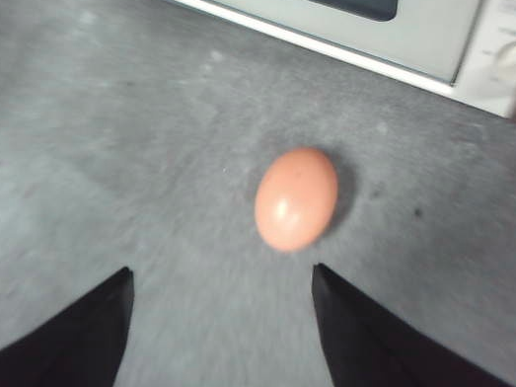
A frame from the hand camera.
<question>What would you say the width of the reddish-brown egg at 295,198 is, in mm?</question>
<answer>For the reddish-brown egg at 295,198, the width is 45 mm.</answer>
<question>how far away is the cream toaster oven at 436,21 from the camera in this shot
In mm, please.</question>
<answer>The distance between the lens and the cream toaster oven at 436,21 is 194 mm.</answer>
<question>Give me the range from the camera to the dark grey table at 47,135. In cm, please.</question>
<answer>The dark grey table at 47,135 is at a depth of 33.6 cm.</answer>
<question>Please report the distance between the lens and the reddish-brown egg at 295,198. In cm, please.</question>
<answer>The reddish-brown egg at 295,198 has a depth from the camera of 23.6 cm.</answer>
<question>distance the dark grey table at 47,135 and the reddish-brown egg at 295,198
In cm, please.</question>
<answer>The direct distance between the dark grey table at 47,135 and the reddish-brown egg at 295,198 works out to 20.2 cm.</answer>
